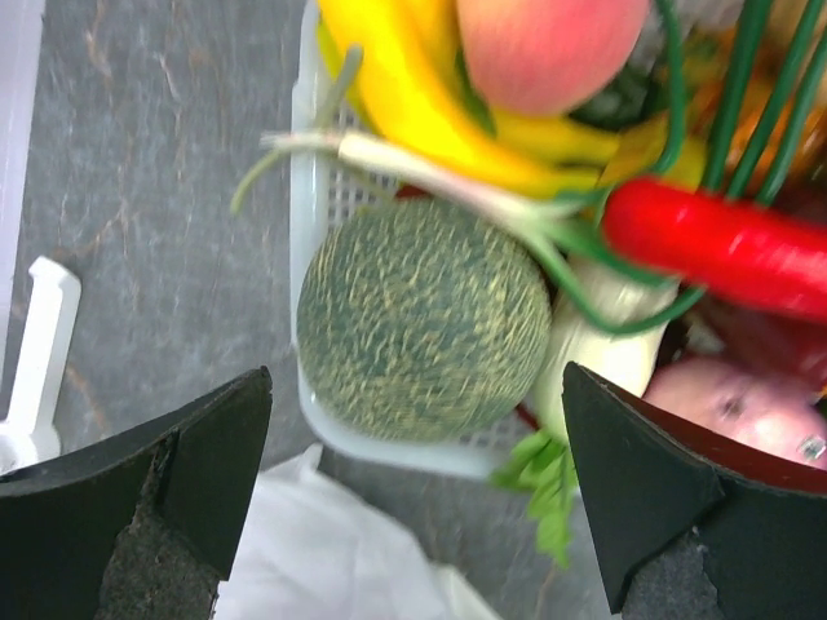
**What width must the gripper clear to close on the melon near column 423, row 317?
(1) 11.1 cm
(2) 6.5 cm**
1

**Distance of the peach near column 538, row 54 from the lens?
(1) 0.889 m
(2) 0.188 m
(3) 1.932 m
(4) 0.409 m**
2

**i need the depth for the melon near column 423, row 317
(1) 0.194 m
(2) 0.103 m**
1

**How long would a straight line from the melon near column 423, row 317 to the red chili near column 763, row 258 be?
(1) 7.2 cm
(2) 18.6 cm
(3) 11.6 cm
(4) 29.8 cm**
3

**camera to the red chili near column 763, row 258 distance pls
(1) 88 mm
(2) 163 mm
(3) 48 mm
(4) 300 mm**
2

